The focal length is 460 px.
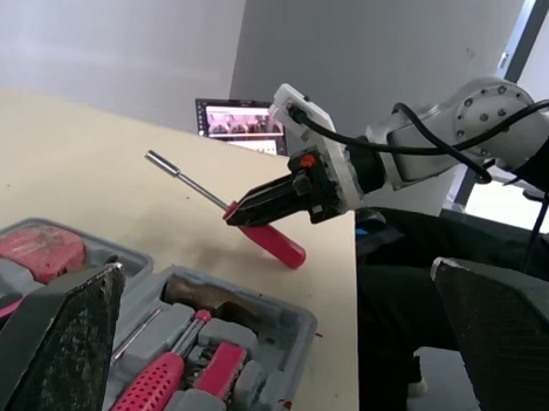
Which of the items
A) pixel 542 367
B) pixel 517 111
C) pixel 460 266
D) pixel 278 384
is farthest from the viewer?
pixel 517 111

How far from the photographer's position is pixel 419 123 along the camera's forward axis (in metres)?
0.359

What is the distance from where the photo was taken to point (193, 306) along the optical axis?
308 millimetres

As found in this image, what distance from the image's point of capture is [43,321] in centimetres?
6.5

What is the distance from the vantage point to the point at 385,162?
0.370 metres

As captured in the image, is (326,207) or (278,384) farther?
(326,207)

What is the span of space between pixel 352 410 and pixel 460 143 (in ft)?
0.681

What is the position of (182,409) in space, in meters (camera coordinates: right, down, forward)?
(-0.045, 0.099, 0.215)

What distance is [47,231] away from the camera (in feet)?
1.129

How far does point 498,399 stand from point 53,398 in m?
0.073

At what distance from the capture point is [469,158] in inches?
13.97

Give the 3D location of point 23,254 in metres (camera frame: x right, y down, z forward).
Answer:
(-0.175, 0.034, 0.308)

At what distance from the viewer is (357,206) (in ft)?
1.240

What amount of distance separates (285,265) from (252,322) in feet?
0.366

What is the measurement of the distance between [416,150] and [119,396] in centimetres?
26.3

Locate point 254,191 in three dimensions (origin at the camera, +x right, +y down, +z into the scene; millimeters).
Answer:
(-17, -12, 405)

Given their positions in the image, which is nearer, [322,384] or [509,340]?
[509,340]

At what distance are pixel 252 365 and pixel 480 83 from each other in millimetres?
261

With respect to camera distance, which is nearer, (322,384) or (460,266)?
(460,266)

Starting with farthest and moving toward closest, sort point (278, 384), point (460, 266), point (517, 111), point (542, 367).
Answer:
point (517, 111) > point (278, 384) > point (460, 266) > point (542, 367)

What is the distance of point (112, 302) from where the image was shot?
9.4 cm

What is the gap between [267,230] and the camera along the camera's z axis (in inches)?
15.97

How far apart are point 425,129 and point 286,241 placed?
14.4 cm
